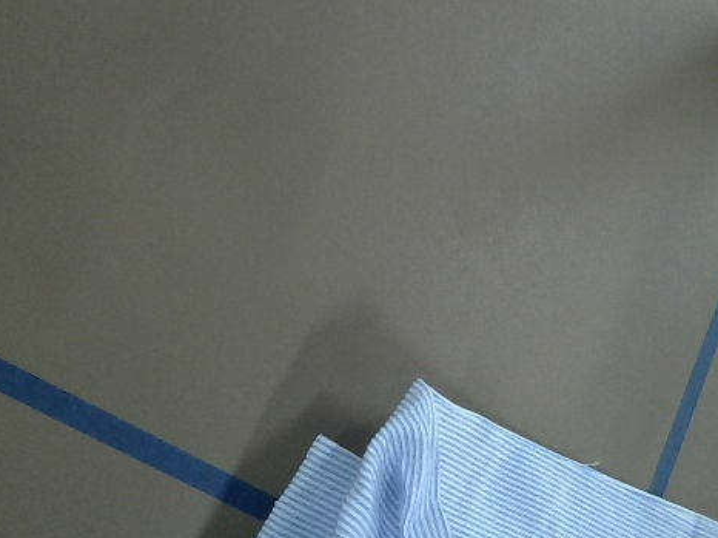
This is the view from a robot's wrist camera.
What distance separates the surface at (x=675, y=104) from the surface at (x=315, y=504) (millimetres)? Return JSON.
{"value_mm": 272}
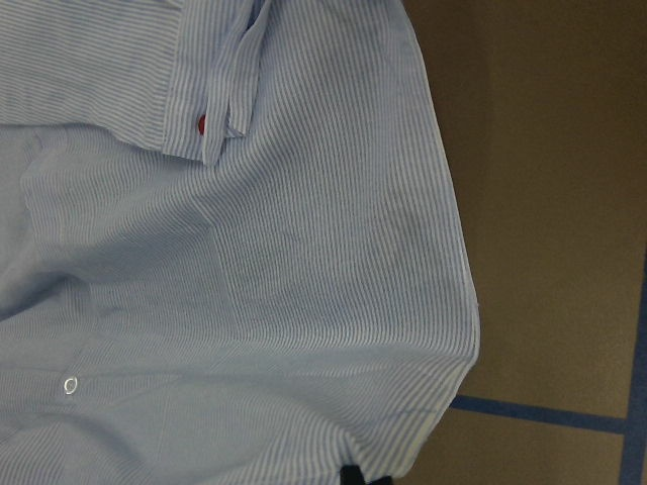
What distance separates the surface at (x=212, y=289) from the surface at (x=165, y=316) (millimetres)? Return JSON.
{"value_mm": 52}
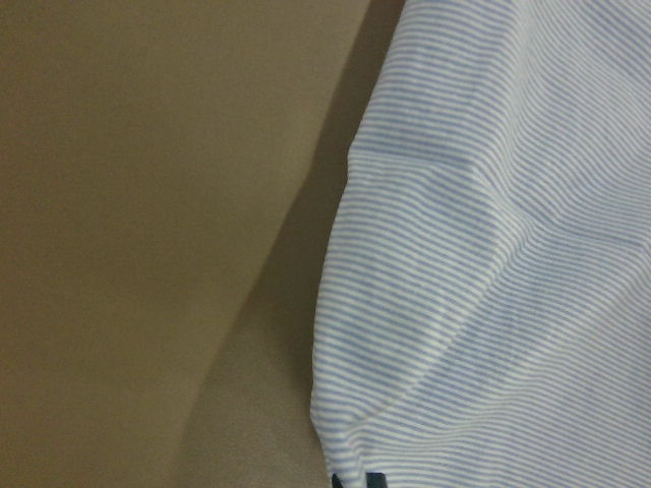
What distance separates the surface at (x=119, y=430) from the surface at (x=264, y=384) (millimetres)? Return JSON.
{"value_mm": 54}
